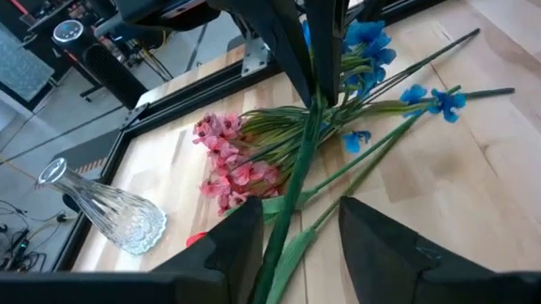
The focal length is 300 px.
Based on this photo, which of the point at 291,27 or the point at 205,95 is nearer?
the point at 291,27

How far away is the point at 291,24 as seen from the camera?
0.163 m

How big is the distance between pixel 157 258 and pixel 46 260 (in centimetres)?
227.5

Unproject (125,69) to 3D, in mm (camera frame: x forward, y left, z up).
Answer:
(1403, 668, 377)

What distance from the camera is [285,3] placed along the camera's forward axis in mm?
165

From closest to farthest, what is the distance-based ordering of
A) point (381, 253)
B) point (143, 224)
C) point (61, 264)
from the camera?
point (381, 253) → point (143, 224) → point (61, 264)

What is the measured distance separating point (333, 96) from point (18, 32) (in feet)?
18.145

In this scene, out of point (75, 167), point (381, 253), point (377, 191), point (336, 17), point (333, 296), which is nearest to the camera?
point (381, 253)

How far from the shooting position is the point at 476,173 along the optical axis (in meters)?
0.255

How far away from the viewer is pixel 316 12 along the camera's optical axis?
0.144 meters

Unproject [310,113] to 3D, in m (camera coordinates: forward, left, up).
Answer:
(0.157, -0.021, 0.020)

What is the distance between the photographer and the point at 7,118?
4.585 meters

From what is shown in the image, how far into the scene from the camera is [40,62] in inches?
182.26

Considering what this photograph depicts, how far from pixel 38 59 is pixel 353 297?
19.195 feet

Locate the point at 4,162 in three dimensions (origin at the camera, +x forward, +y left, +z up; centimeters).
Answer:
(389.4, 341.1, -13.8)

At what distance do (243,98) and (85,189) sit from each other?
274 millimetres

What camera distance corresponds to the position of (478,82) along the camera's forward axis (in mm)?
317

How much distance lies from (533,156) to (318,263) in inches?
7.84

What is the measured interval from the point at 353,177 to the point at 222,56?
0.465m

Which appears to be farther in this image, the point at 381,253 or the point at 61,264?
the point at 61,264

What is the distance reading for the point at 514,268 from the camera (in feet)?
0.662

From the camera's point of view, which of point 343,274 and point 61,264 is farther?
point 61,264

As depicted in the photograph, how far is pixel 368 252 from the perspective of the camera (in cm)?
7.9
